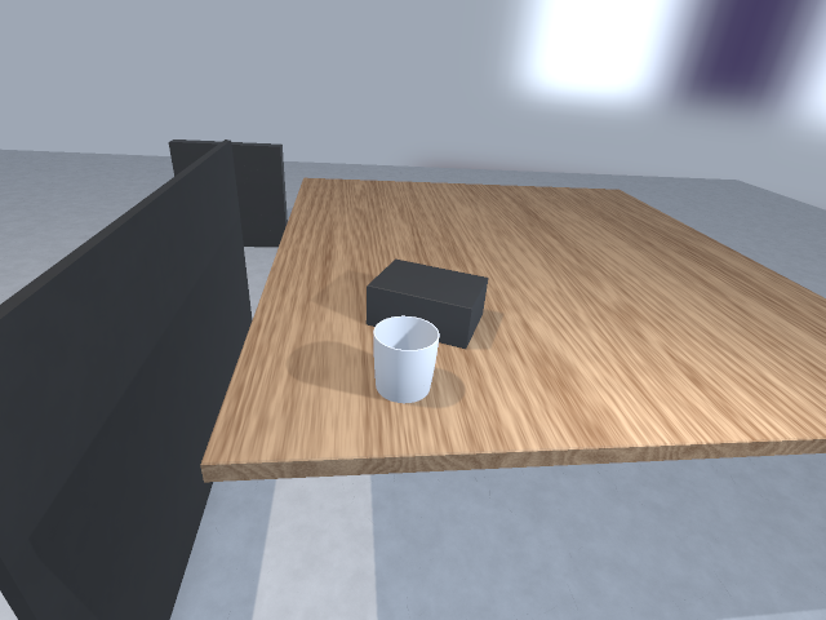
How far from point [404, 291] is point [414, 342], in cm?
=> 10.8 centimeters
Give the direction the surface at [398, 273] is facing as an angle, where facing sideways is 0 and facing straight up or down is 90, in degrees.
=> 90 degrees
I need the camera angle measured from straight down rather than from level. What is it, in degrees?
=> 61 degrees
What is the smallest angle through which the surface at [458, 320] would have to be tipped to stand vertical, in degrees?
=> 0 degrees
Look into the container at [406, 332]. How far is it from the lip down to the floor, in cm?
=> 8.0 centimeters
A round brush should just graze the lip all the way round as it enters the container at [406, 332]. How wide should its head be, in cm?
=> 8.0 centimeters
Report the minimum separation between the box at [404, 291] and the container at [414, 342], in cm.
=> 8.1 centimeters
